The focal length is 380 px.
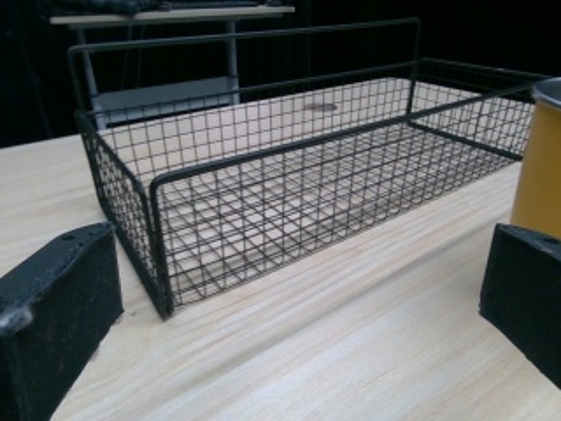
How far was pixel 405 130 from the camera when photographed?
462 millimetres

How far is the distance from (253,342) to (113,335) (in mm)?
72

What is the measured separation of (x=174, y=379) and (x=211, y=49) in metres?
2.267

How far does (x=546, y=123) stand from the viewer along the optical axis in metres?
0.149

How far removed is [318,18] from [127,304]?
180.9 cm

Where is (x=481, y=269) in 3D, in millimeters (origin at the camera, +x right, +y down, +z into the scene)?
(122, 36, 235)

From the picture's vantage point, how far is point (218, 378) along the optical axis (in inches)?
6.69

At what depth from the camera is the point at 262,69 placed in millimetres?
2521

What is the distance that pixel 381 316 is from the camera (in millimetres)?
202

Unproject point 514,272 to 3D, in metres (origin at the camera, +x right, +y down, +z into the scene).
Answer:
(0.051, 0.014, 0.084)

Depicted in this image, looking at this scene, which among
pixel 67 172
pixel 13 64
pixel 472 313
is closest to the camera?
pixel 472 313

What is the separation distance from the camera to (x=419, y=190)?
326 mm

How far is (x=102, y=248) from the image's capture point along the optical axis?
0.078m

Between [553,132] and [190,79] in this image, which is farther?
[190,79]

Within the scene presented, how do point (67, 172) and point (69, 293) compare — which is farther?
point (67, 172)

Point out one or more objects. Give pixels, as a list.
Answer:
- basket (290, 176)

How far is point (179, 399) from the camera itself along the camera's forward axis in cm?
16.1
